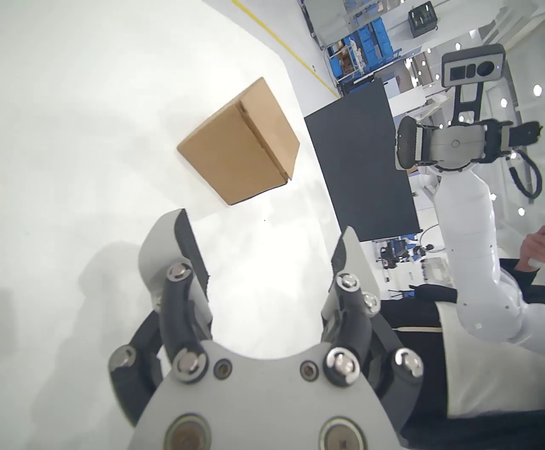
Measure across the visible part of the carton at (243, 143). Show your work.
Physical size ~ 8.5 cm
Edges: (217, 110), (278, 187)
Size in pixels = sqrt((278 - 217)**2 + (187 - 110)**2) = 98 px
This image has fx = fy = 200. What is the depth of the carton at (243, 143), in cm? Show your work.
Depth = focal length * physical size / size in pixels = 200 * 8.5 / 98 = 17.3 cm
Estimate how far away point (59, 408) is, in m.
0.098
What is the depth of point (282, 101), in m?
0.447
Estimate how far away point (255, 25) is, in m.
2.048
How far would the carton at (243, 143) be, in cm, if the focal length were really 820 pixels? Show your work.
Depth = focal length * physical size / size in pixels = 820 * 8.5 / 98 = 71.1 cm
